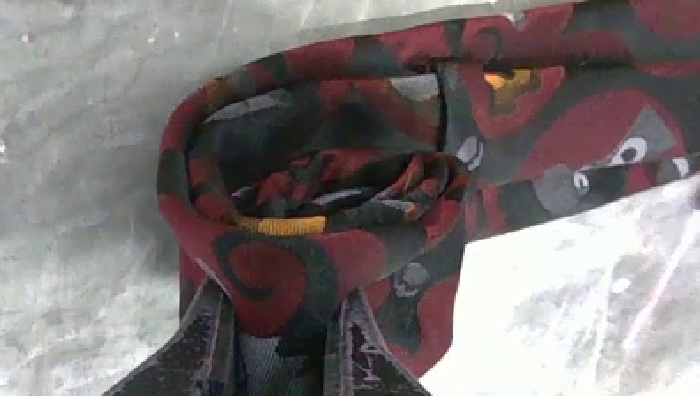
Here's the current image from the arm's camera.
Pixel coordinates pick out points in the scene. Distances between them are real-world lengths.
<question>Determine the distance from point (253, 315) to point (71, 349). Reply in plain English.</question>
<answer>distance from point (253, 315) to point (71, 349) is roughly 78 millimetres</answer>
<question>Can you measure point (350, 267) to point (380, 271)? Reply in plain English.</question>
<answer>Measured in 3D, the distance from point (350, 267) to point (380, 271) is 8 millimetres.</answer>
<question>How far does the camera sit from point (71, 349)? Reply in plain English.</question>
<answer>Point (71, 349) sits 176 millimetres from the camera.</answer>
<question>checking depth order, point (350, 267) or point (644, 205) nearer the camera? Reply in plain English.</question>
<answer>Depth-wise, of point (350, 267) and point (644, 205), the nearer is point (350, 267).</answer>
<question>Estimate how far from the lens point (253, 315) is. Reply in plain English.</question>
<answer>Looking through the camera, point (253, 315) is about 118 millimetres away.</answer>
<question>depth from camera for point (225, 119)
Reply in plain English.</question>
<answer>Relative to the camera, point (225, 119) sits at a depth of 165 millimetres.</answer>
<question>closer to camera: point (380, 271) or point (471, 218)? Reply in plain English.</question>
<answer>Comparing how far point (380, 271) and point (471, 218) are from the camera, the nearer is point (380, 271).</answer>
